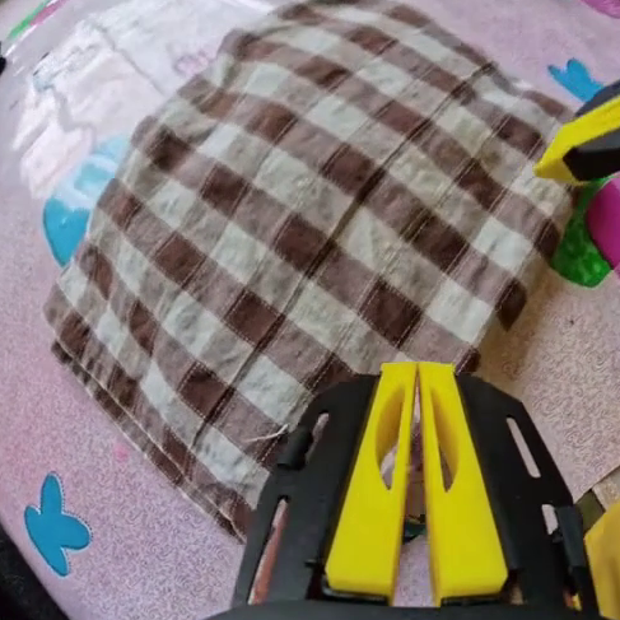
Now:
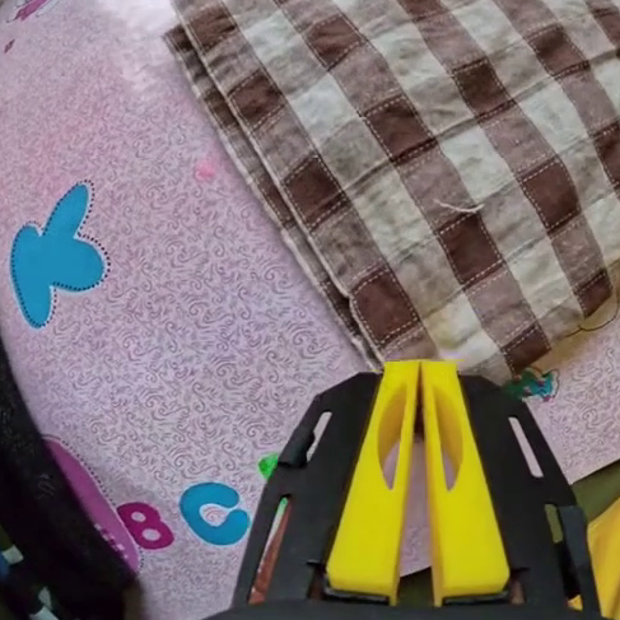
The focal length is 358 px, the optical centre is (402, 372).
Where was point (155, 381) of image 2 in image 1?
[149, 599]
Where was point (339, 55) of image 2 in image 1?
[149, 343]
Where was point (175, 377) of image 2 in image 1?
[159, 595]
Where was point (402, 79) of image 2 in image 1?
[191, 347]
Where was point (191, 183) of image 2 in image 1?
[116, 464]
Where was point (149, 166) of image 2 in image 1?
[86, 455]
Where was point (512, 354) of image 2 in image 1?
hidden
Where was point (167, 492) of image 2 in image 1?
out of view
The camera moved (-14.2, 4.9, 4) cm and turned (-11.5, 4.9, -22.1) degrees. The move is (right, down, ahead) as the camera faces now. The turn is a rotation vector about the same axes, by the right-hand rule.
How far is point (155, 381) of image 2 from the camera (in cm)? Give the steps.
In image 1: (149, 599)
Lens distortion: too large to triangulate
Depth ~ 20.4 cm
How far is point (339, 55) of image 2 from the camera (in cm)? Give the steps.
In image 1: (149, 343)
Lens distortion: too large to triangulate
Depth ~ 15.9 cm
